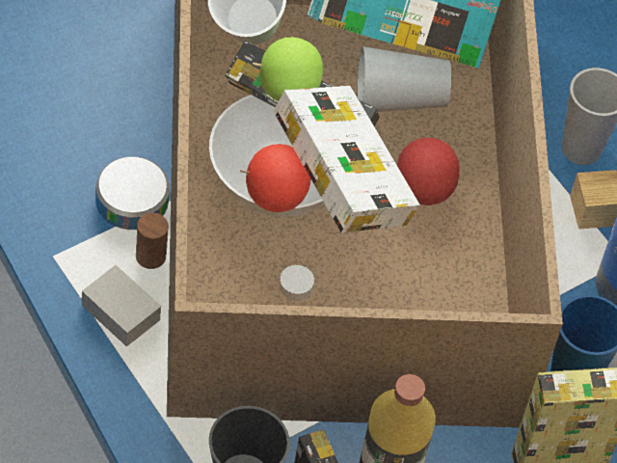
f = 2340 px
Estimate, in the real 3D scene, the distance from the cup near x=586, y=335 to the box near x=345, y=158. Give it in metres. 0.34 m.
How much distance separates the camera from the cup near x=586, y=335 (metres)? 2.62 m.
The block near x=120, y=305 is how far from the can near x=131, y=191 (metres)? 0.15 m.
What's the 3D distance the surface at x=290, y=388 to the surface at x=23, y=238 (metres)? 0.38 m.
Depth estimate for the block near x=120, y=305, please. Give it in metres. 2.60 m.
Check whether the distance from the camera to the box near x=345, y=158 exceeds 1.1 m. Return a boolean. True
